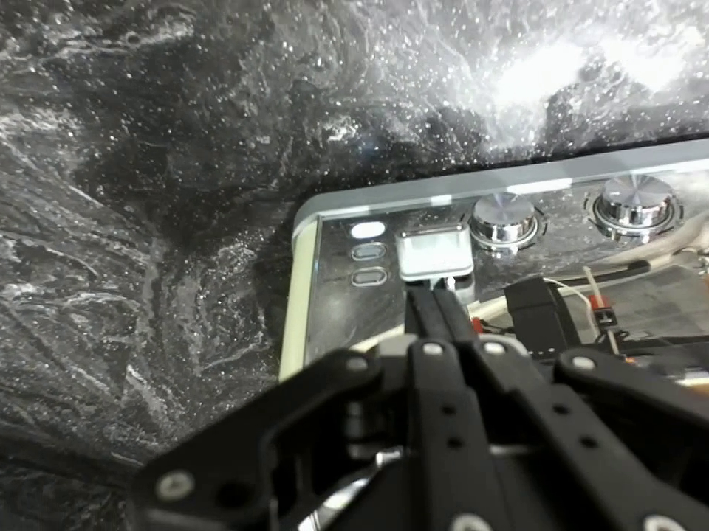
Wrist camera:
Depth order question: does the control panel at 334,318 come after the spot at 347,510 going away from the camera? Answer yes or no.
yes

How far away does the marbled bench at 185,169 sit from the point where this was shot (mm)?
301 mm

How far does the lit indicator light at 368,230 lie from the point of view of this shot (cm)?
26.6 cm

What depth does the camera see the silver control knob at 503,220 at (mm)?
249 mm

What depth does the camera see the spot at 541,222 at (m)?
0.260 m

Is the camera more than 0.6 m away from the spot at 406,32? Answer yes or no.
no

